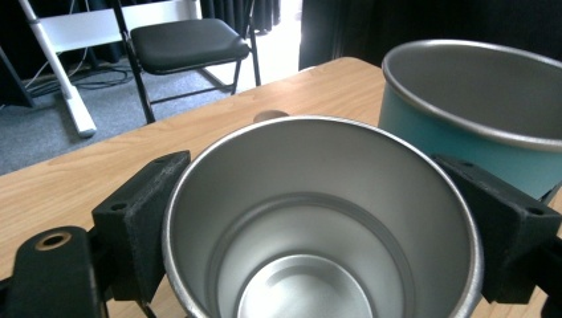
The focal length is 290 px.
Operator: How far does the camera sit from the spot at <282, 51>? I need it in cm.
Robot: 205.1
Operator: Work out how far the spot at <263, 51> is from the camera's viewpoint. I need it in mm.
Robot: 2036
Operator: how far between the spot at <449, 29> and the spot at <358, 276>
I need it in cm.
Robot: 134.9
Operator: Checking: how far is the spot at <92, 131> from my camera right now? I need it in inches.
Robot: 50.8
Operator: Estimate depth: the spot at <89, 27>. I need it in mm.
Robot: 1379
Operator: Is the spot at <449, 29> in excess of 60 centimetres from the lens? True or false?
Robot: True.
